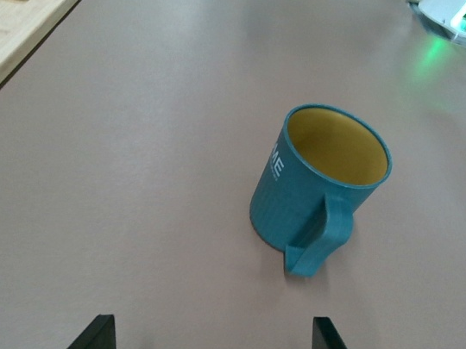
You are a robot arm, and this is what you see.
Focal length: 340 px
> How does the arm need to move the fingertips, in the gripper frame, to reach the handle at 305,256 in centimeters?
right by 5.7 centimetres, up by 1.6 centimetres, forward by 6.3 centimetres
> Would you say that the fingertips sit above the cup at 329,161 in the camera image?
no
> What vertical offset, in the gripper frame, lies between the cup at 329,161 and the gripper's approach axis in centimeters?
up by 8.1 centimetres
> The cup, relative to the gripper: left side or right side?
right
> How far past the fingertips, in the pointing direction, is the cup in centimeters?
12.0 centimetres
